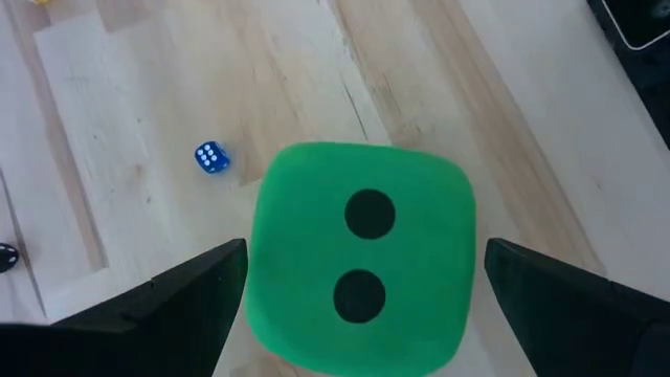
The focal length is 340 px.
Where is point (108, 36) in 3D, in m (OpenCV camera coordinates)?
(-0.143, -0.097, 0.209)

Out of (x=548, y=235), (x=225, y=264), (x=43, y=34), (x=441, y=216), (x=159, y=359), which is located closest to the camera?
(x=159, y=359)

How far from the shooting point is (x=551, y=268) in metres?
0.082

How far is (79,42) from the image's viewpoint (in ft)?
0.687

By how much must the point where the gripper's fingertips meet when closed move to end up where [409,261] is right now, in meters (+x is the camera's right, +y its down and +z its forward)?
(0.013, 0.003, -0.001)

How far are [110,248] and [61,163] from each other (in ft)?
0.199

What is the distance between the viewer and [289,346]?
106 mm

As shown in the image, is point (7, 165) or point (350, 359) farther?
point (7, 165)

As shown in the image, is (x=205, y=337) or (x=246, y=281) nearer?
(x=205, y=337)

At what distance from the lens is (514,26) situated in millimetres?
200

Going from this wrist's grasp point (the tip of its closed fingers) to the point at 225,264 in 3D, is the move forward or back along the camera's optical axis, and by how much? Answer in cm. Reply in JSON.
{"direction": "back", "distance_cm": 2.0}

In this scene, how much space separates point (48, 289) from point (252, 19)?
0.655 ft

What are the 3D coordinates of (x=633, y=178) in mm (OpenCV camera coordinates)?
(167, -8, 189)

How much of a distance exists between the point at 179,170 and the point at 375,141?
0.380 ft

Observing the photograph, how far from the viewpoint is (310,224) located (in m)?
0.113

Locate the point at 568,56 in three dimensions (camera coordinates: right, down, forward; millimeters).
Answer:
(136, -80, 197)

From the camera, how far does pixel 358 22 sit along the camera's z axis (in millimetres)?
204

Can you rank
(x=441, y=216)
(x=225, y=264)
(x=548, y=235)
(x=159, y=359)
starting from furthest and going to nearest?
1. (x=548, y=235)
2. (x=441, y=216)
3. (x=225, y=264)
4. (x=159, y=359)

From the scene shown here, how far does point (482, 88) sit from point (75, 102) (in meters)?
0.245

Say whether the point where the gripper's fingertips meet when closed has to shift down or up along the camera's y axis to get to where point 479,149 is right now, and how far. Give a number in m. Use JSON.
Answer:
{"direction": "up", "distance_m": 0.044}

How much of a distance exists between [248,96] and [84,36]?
0.113m

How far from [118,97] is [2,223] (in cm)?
10.0

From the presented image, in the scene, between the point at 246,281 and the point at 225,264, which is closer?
the point at 225,264

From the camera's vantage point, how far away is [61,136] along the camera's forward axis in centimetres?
20.3

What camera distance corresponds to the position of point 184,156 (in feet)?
0.654

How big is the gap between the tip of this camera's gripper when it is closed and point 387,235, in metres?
0.008

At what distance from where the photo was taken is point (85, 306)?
0.632 ft
